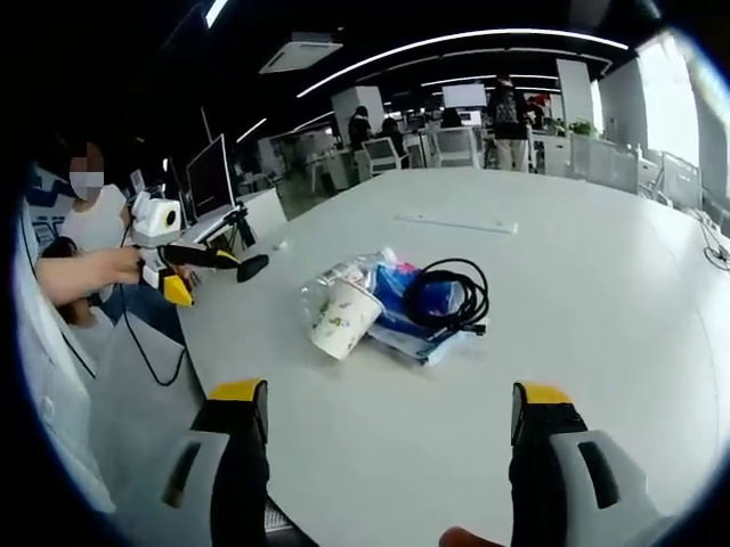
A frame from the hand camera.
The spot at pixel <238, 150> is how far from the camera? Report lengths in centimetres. 385.8 centimetres
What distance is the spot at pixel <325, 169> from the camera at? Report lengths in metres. 4.350 metres
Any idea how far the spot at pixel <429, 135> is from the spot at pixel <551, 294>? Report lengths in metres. 3.637 metres
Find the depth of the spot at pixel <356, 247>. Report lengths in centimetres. 51.8 centimetres
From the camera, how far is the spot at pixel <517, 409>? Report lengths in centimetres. 8.0 centimetres
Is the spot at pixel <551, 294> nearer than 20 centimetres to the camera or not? no
